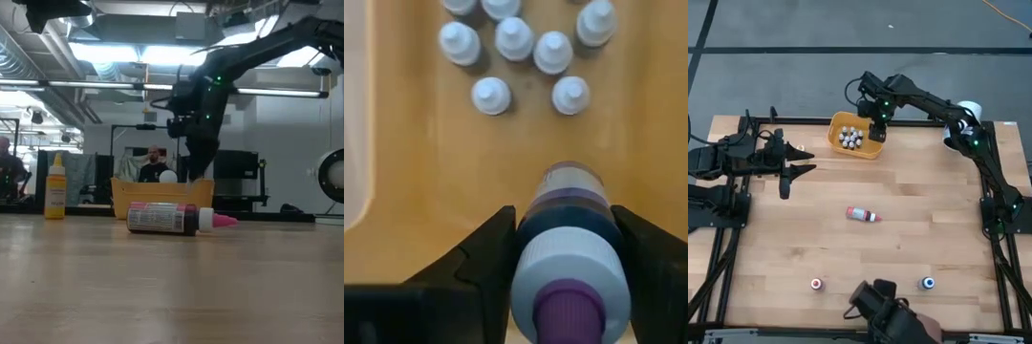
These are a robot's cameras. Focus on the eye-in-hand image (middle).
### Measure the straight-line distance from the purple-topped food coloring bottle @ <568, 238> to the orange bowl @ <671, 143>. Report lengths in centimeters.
8.9 centimetres

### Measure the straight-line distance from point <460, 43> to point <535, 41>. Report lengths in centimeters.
4.8 centimetres

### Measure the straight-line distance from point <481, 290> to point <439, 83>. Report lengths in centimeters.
14.6 centimetres

